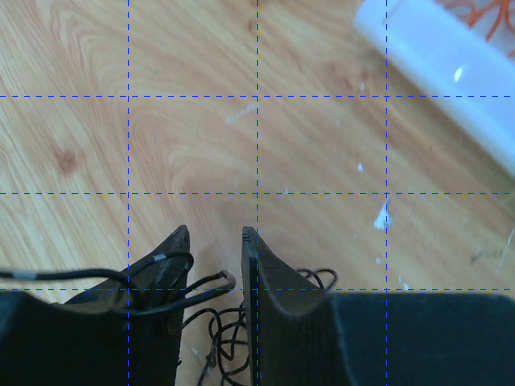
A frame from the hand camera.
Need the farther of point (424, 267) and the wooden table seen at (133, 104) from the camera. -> The wooden table seen at (133, 104).
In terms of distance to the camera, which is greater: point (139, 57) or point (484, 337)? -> Point (139, 57).
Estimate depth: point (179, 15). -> Approx. 0.227 metres.
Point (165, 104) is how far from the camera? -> Approx. 0.202 metres.
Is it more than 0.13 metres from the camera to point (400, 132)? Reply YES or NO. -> YES.
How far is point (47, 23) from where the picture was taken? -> Approx. 0.231 metres.
